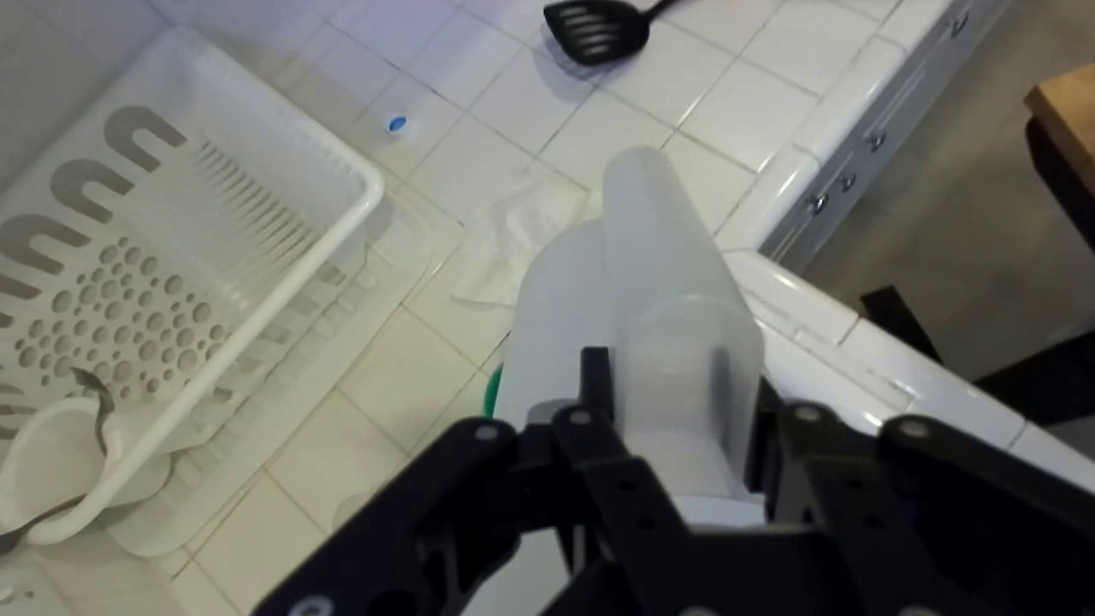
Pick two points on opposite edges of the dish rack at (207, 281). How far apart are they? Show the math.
Physical size ~ 41.3 cm
Opposite edges: (21, 176), (287, 438)
Size in the image = sqrt((287 - 21)**2 + (438 - 176)**2) = 373 px
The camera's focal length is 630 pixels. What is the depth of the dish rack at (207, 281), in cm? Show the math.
Distance = focal length * physical size / size in the image = 630 * 41.3 / 373 = 69.8 cm
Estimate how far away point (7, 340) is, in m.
0.740
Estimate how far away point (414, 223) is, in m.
0.702
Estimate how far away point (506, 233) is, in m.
0.671
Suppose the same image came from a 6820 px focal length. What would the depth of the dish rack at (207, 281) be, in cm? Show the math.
Distance = focal length * physical size / size in the image = 6820 * 41.3 / 373 = 755.1 cm
